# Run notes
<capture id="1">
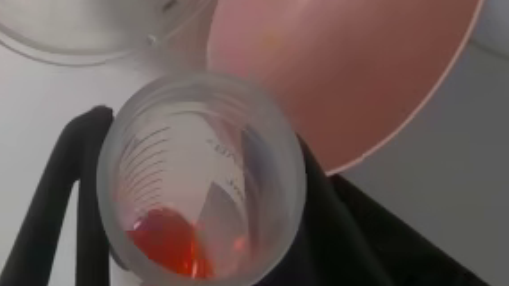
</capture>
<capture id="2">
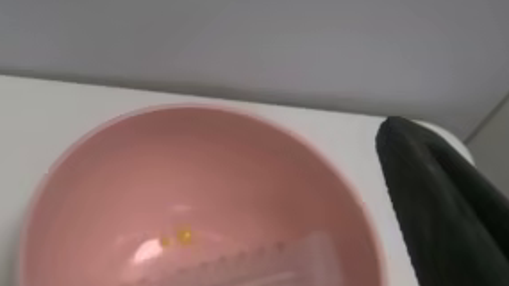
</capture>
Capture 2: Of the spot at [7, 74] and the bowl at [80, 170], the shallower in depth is the bowl at [80, 170].
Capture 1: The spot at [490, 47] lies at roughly 45.5 centimeters from the camera.
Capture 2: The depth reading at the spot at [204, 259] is 30.2 centimeters.
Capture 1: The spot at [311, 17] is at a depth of 31.5 centimeters.
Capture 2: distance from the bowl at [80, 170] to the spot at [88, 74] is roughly 11.8 centimeters
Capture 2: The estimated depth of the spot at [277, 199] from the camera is 29.3 centimeters.
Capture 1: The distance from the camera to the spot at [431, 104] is 56.0 centimeters.
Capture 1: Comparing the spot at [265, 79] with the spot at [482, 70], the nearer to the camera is the spot at [265, 79].
